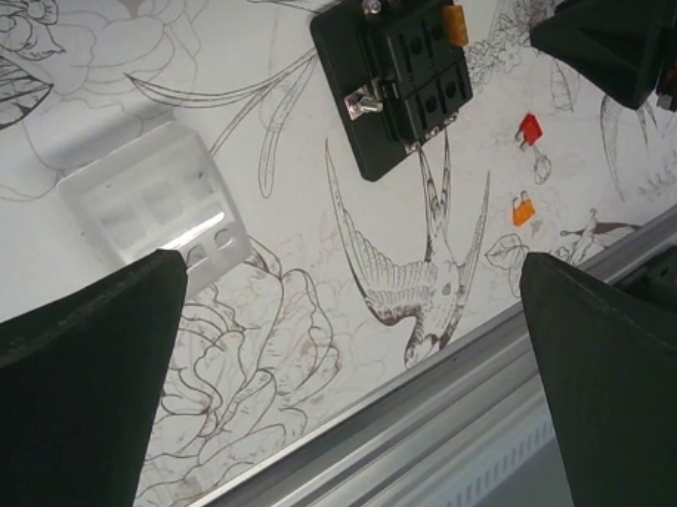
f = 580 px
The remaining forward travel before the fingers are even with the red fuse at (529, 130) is 0.186 metres.
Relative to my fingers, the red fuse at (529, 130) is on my right.
